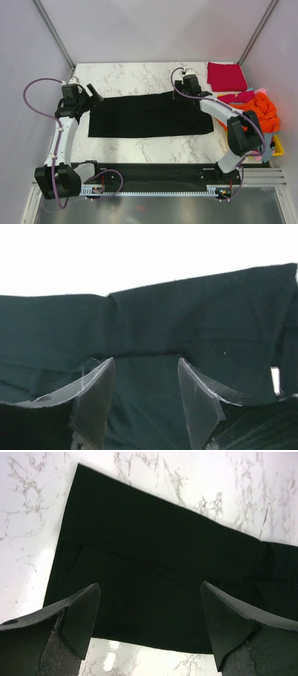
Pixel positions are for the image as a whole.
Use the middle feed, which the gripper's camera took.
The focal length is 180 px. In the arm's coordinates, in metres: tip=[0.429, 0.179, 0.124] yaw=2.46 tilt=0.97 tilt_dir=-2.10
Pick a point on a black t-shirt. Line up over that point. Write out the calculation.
Black t-shirt: pixel (186, 314)
Going straight down, the gripper lands at: (162, 360)
Gap right in the image ~ 0.033 m
Gap up in the image ~ 0.061 m
Image right, in the arm's axes = (cos(yaw), sin(yaw)) = (cos(2.46), sin(2.46)) = (-0.777, 0.630)
Image up, in the arm's axes = (-sin(yaw), cos(yaw)) = (-0.630, -0.777)
Move = gap right * image right + gap up * image up = 0.033 * (-0.777, 0.630) + 0.061 * (-0.630, -0.777) = (-0.064, -0.027) m
New position = tip + move = (0.429, 0.179) + (-0.064, -0.027) = (0.365, 0.152) m
Distance to move = sqrt((-0.064)**2 + (-0.027)**2) = 0.069 m
Lined up before moving (within 0.02 m)? 0.069 >= 0.02, so no
